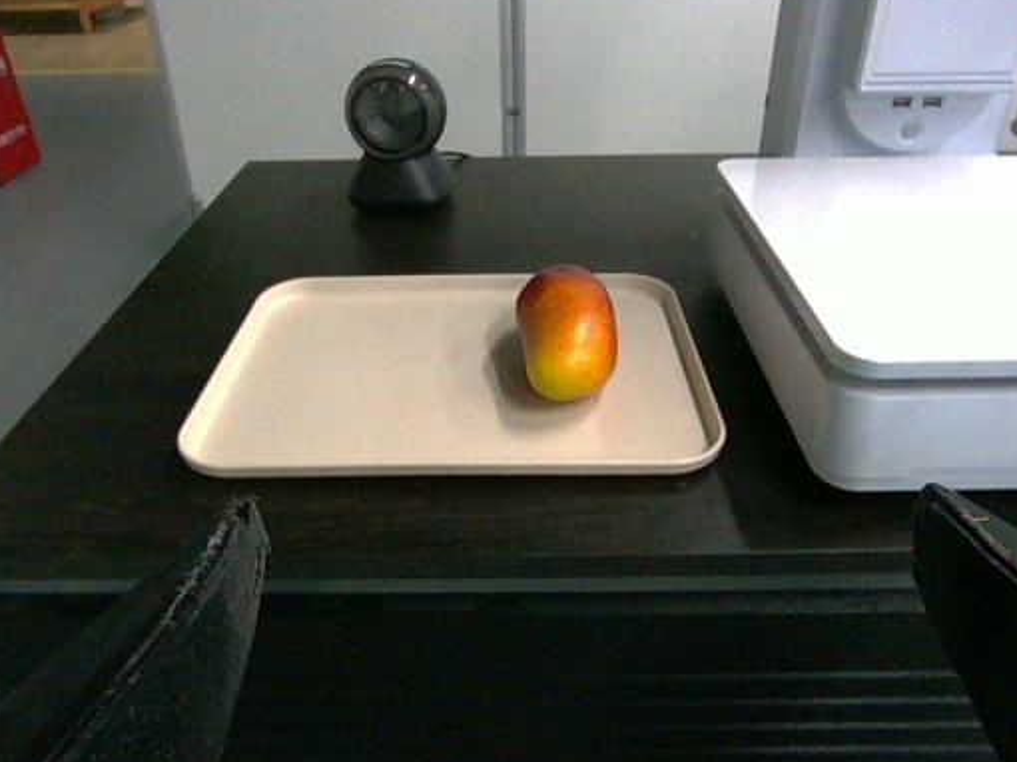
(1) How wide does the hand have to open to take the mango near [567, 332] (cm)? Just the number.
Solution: 5.6
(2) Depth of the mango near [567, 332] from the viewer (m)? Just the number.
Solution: 0.461
